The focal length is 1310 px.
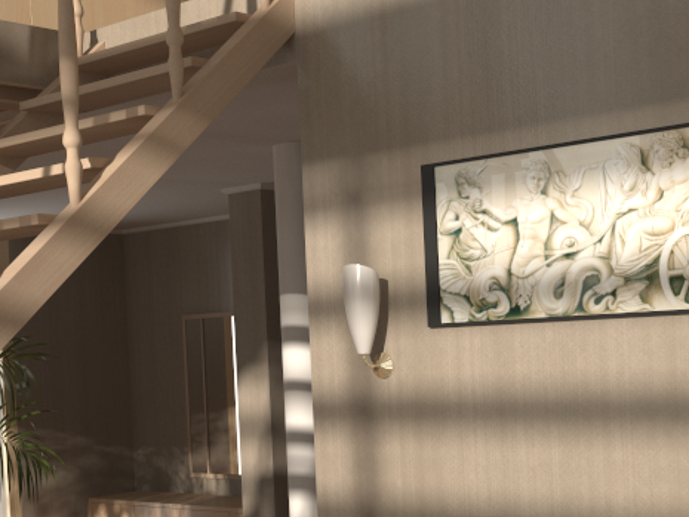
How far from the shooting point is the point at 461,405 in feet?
12.9

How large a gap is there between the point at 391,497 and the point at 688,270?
1.17 m

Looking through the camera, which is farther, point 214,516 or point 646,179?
point 214,516

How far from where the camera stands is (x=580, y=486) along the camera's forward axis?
12.1ft

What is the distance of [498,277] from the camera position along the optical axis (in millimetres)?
3860

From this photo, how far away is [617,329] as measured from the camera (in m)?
3.64

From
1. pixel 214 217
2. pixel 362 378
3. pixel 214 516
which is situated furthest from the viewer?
pixel 214 217

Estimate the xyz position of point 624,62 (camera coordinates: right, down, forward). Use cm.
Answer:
(74, -52, 366)

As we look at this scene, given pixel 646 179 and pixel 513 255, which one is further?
pixel 513 255

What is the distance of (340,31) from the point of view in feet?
14.0

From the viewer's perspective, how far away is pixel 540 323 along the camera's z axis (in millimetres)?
3786

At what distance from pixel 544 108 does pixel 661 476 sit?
106 cm

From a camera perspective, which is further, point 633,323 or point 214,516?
point 214,516

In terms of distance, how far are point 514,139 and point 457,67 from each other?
30 cm

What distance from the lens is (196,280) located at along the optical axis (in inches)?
366

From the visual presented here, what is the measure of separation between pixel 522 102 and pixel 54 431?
6.07 metres

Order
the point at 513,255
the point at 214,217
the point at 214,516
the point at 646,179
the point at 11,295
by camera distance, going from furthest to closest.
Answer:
the point at 214,217
the point at 214,516
the point at 513,255
the point at 646,179
the point at 11,295

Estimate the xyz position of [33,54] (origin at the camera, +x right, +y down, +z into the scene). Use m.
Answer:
(-1.15, -0.76, 4.86)

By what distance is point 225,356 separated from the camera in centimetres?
909

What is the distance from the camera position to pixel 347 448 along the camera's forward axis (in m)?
4.20

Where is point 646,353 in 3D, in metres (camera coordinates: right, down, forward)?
(0.80, 0.26, 3.59)

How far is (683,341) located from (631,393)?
200 millimetres

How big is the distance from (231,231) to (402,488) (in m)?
3.76
